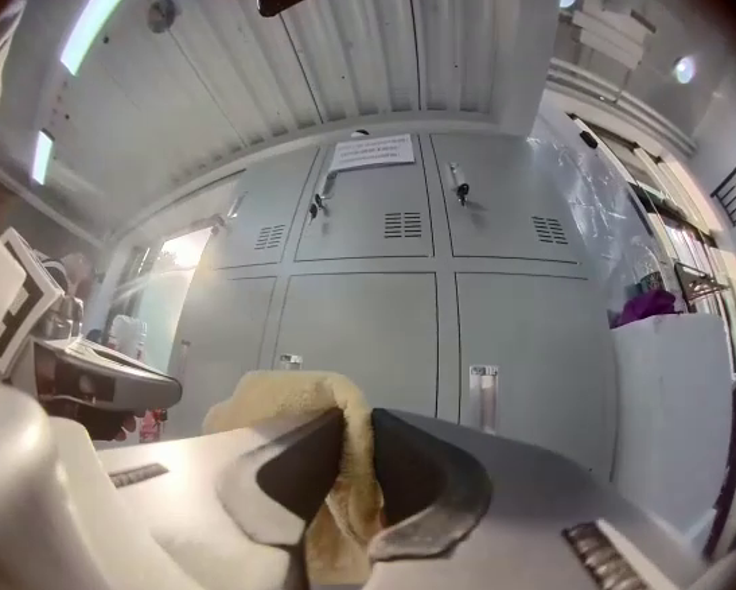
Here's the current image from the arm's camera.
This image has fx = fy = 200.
Question: From where this photo was taken, how far away is the cloth located at (354, 446) in cm? Round it. Reply in plain English.
Answer: Its depth is about 9 cm.

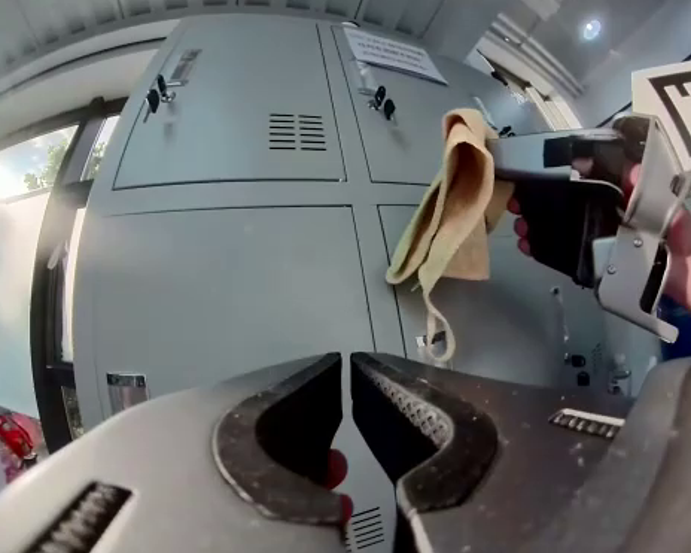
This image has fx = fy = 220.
Question: From where this photo was taken, how far away is the surface at (194, 128) in cm? Round it. Reply in plain English.
Answer: Its depth is about 19 cm.

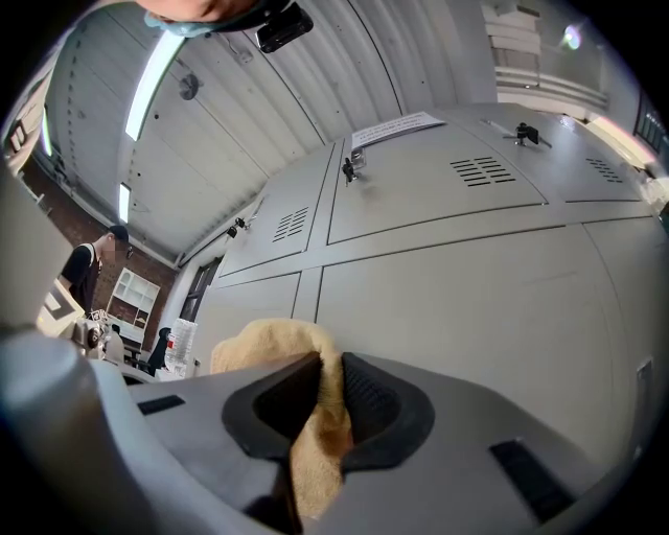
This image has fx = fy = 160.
Question: From where this photo was taken, how far away is the surface at (234, 218) in cm? Round it. Reply in plain English.
Answer: Its depth is about 186 cm.

